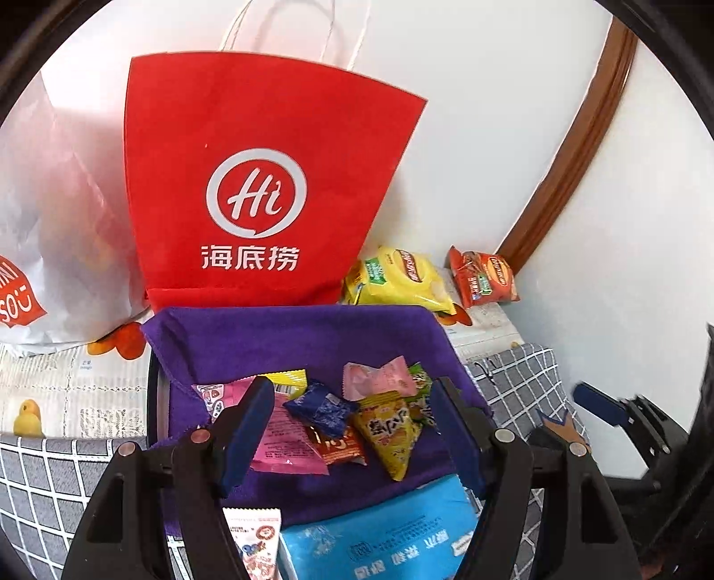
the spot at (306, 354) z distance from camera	292 millimeters
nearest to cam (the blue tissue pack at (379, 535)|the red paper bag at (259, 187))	the blue tissue pack
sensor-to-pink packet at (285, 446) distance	172 millimeters
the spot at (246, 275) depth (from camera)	257 millimeters
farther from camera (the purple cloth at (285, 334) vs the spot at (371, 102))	the purple cloth at (285, 334)
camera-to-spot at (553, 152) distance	392 millimeters
